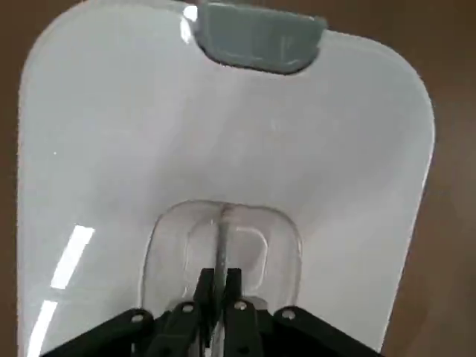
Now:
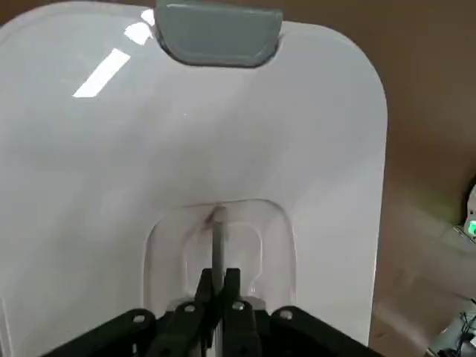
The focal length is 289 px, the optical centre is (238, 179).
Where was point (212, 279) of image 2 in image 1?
on the gripper
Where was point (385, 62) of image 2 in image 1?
out of view
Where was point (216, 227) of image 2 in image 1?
moved
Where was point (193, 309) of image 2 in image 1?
on the gripper
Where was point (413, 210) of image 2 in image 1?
out of view
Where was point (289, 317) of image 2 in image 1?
on the gripper
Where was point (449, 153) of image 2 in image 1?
out of view
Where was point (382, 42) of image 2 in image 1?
out of view
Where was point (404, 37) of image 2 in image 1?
out of view
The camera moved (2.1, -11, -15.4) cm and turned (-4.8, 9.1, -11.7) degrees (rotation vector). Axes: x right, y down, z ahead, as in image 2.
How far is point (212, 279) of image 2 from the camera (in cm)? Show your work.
Same point in image 1: it moves with the camera, so can't triangulate
Depth ≈ 13.7 cm
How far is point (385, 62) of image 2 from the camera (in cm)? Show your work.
Same point in image 1: out of view, so can't triangulate
Depth ≈ 41.7 cm
